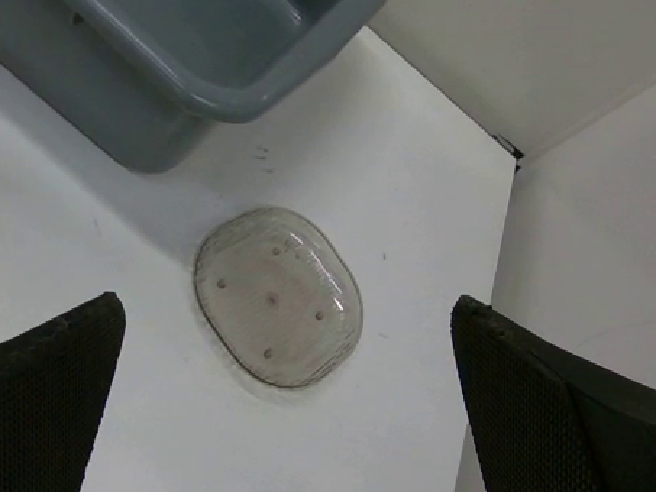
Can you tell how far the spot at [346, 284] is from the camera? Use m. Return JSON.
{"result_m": 0.510}
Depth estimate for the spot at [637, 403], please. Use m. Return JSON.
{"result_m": 0.081}
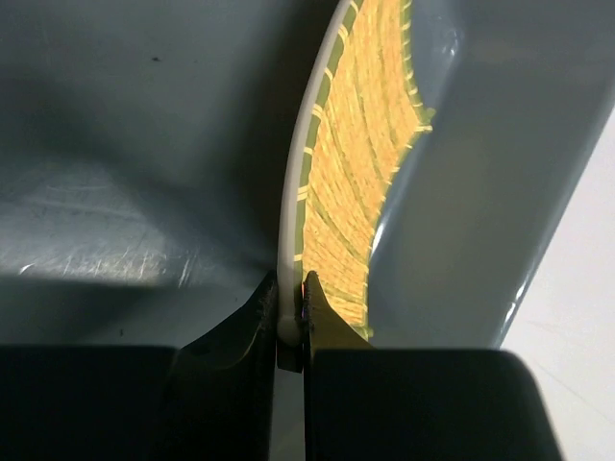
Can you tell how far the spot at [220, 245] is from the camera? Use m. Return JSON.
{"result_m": 0.212}
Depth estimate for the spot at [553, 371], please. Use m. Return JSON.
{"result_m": 0.604}
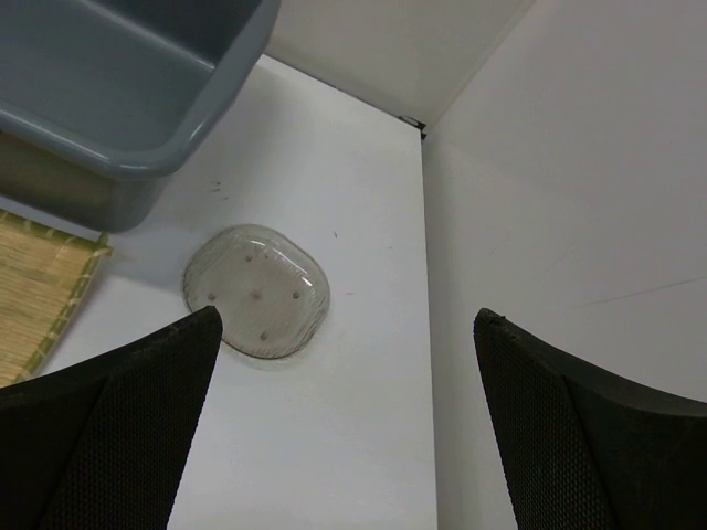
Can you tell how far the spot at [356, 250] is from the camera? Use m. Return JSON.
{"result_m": 0.550}
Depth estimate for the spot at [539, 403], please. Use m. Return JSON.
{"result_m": 0.093}
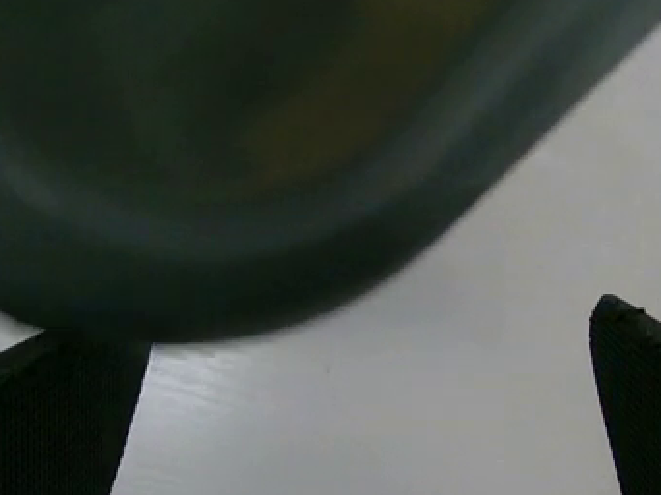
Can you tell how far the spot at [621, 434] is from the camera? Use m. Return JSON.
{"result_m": 0.125}
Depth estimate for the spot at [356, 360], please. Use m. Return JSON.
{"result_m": 0.312}
